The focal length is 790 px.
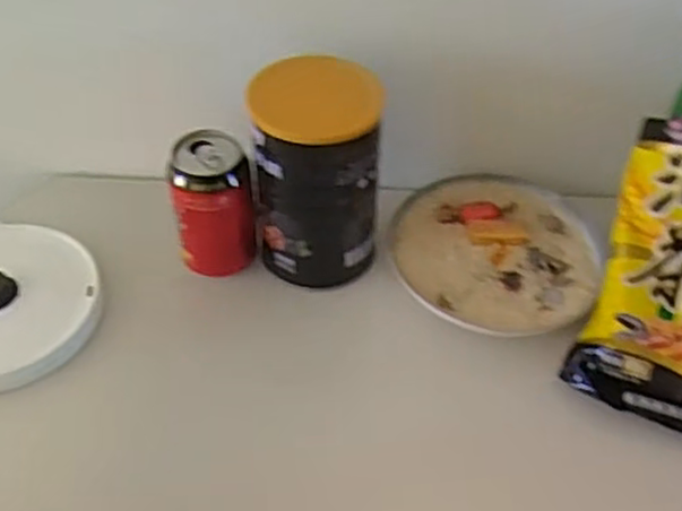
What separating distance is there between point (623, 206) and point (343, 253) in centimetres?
22.2

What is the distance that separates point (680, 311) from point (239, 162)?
34.9cm

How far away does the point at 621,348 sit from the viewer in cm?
58.2

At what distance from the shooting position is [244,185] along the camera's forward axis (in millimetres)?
611

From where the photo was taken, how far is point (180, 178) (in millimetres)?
595

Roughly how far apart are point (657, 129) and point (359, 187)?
23.9 cm

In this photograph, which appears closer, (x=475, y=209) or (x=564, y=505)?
(x=564, y=505)

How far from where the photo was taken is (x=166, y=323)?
622 mm

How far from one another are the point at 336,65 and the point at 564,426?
0.327 meters

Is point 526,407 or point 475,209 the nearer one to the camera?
point 526,407

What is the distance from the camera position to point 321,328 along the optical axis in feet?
2.089

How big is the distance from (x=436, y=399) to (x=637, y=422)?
0.153 metres

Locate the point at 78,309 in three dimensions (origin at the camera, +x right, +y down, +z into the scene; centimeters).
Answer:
(-20.0, 4.1, 61.1)

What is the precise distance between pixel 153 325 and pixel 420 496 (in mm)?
248

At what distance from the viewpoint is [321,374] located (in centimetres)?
62.8

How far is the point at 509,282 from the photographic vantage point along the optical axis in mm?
635

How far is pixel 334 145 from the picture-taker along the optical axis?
0.577 meters

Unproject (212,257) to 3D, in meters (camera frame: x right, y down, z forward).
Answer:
(-0.103, 0.001, 0.640)

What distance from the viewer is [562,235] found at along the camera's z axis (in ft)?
2.190

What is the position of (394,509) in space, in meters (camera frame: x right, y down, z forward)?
(0.042, 0.198, 0.619)
